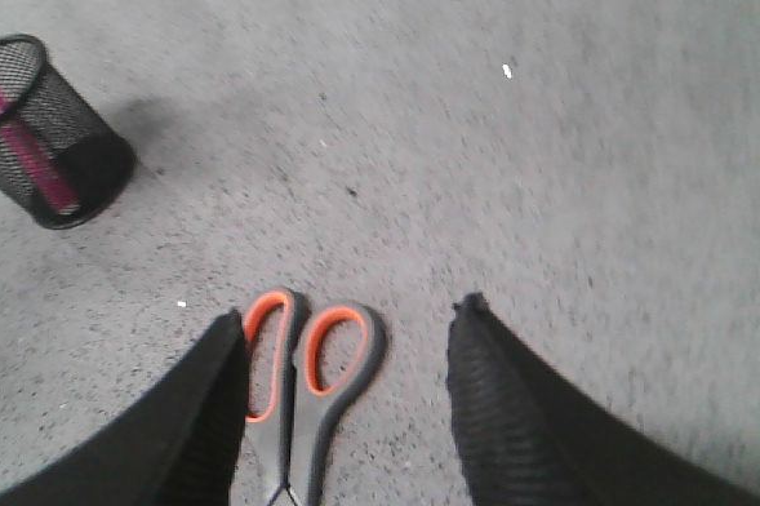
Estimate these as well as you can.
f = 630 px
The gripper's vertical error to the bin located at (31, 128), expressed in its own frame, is 3 centimetres down.
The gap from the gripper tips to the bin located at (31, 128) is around 33 centimetres.
